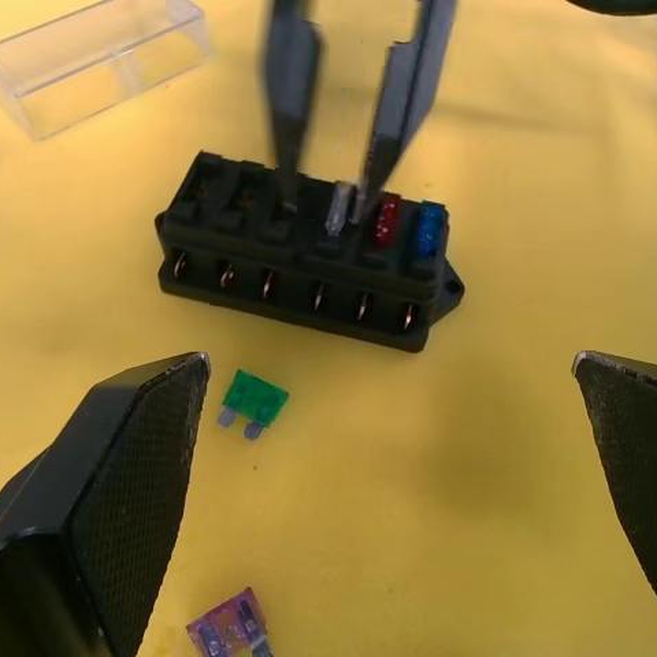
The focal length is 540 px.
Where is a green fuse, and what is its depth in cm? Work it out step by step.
Location: (255, 400)
Endpoints: (226, 395), (274, 418)
Apparent size = √((274 − 226)² + (418 − 395)²) = 53 px
True size ≈ 1.7 cm
Depth = focal length × true size / apparent size = 540 × 1.7 / 53 = 17.3 cm
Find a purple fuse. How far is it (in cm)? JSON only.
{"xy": [233, 631], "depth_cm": 13.7}
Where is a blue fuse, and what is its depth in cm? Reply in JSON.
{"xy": [430, 230], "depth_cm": 16.7}
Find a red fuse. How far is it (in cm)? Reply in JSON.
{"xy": [385, 221], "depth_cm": 16.8}
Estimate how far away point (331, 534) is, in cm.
15.2
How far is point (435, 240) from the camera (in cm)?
16.7
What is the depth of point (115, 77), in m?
0.238
